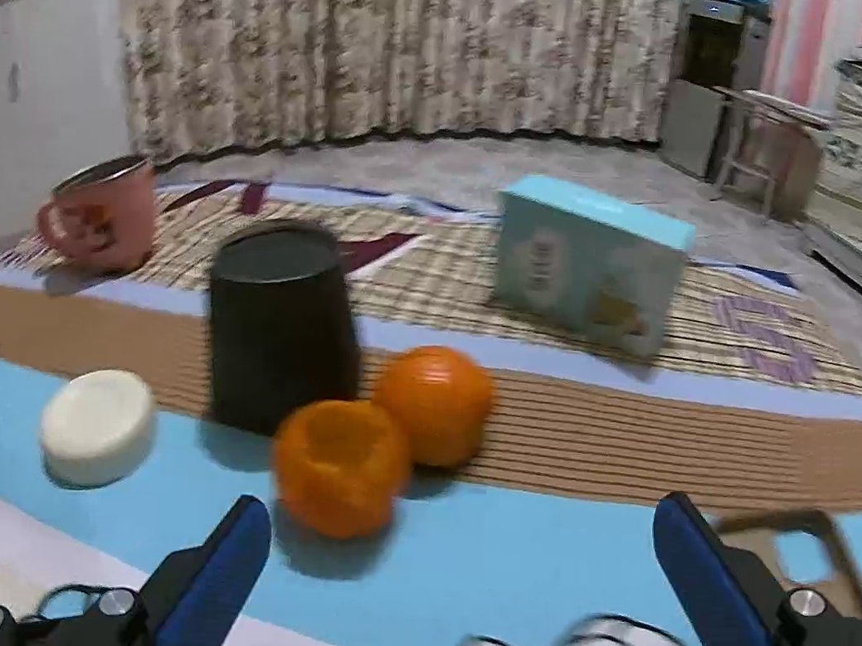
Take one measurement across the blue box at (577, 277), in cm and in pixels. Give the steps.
Physical size ~ 7.9 cm
Opposite edges: (561, 325), (607, 195)
Size in pixels = sqrt((607 - 561)**2 + (325 - 195)**2) = 138 px
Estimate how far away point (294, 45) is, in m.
1.785
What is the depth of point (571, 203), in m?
0.268
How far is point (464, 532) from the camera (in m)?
0.177
